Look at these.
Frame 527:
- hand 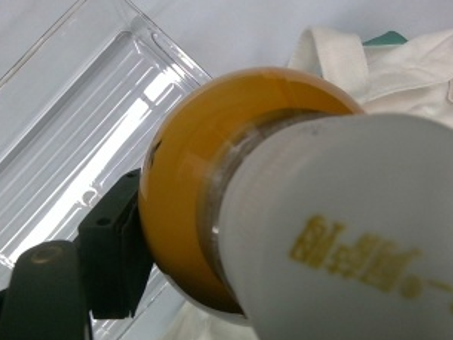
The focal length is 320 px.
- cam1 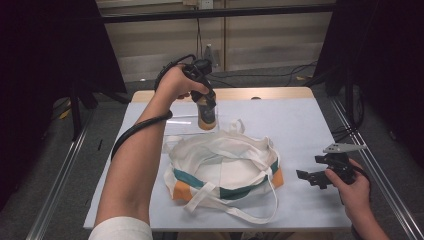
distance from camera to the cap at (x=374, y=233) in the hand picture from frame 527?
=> 47 millimeters
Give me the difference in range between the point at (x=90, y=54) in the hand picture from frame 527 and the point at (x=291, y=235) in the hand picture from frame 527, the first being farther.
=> 211 millimeters
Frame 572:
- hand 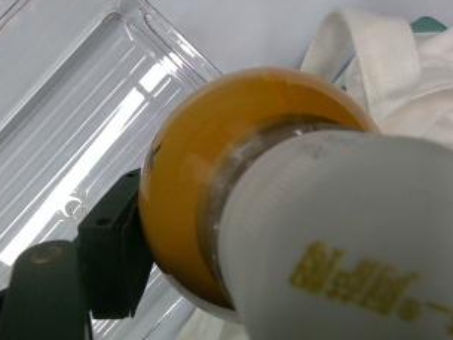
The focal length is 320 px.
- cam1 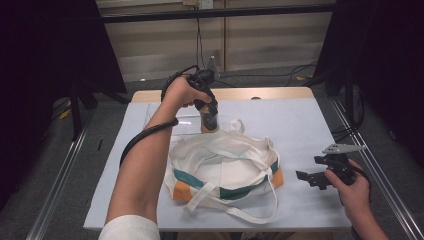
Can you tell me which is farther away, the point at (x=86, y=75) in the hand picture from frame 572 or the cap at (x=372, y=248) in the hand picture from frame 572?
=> The point at (x=86, y=75) in the hand picture from frame 572
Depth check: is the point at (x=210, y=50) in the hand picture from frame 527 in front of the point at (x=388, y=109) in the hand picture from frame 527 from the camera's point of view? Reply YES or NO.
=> NO
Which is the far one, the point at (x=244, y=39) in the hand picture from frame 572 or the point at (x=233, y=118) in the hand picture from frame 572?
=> The point at (x=244, y=39) in the hand picture from frame 572
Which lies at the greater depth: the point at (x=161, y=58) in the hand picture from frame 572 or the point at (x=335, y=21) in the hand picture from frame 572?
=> The point at (x=161, y=58) in the hand picture from frame 572
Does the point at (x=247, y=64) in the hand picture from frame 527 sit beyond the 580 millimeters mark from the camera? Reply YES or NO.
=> NO
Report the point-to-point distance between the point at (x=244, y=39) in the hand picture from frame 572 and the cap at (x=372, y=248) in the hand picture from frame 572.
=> 221 millimeters
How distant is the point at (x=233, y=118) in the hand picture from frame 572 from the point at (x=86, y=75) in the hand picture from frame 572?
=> 182 millimeters
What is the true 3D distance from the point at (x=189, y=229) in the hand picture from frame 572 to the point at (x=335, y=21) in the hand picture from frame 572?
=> 172 millimeters
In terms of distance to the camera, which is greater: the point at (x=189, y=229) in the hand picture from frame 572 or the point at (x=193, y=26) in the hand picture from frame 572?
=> The point at (x=193, y=26) in the hand picture from frame 572
